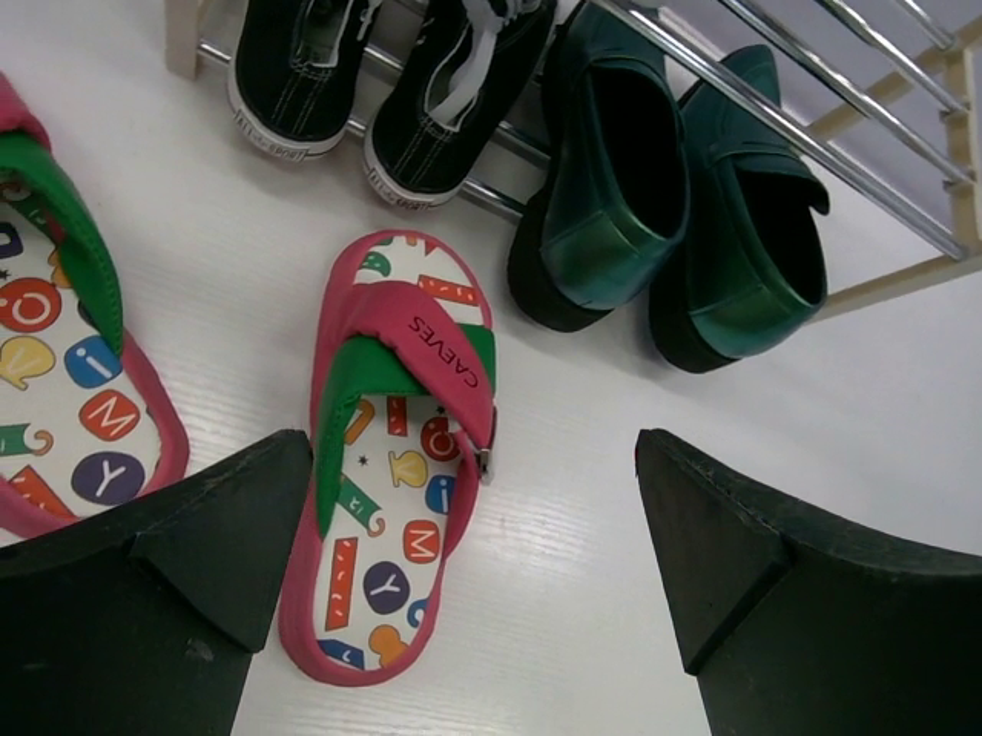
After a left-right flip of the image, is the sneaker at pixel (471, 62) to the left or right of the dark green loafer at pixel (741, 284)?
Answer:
Right.
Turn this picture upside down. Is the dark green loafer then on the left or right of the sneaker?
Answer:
Left.
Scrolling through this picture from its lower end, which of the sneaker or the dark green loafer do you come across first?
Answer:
The dark green loafer.
